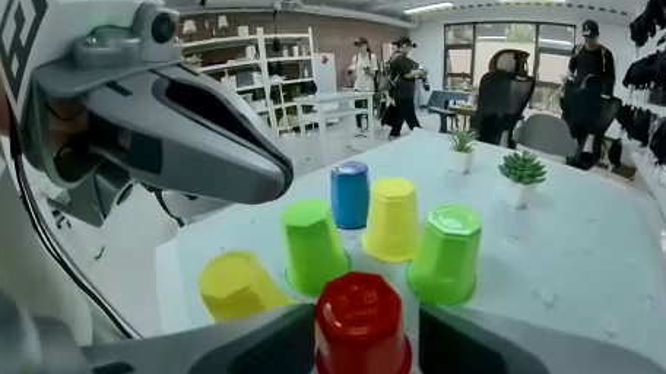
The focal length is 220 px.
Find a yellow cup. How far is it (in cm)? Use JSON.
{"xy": [390, 237], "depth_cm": 22.9}
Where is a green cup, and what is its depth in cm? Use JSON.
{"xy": [443, 269], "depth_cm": 17.4}
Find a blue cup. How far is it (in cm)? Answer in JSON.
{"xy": [348, 177], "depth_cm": 26.5}
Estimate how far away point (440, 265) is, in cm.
17.4
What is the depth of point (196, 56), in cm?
267.3
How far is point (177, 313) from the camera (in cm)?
17.6
